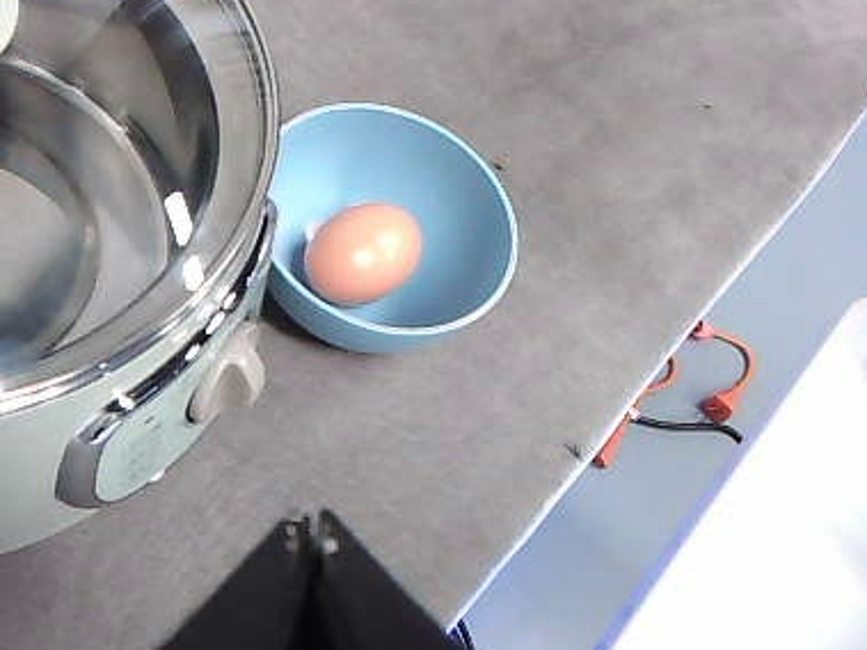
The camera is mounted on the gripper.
| true width of the egg (cm) | 5.1 |
